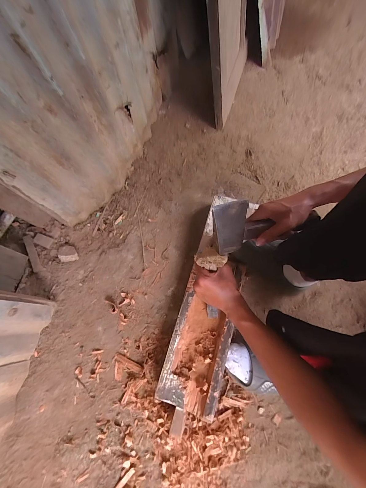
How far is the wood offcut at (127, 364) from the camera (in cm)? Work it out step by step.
Endpoints: (115, 356), (143, 372)
Real size ≈ 8.1 cm
Size in the image = sqrt((143 - 115)^2 + (372 - 356)^2) = 32 px
Focal length ≈ 210 px
Distance = focal length * real size / size in the image = 210 * 8.1 / 32 = 53.2 cm
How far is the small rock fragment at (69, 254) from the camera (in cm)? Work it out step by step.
Endpoints: (57, 254), (78, 254)
Real size ≈ 6.2 cm
Size in the image = 78 - 57 = 21 px
Distance = focal length * real size / size in the image = 210 * 6.2 / 21 = 62.0 cm
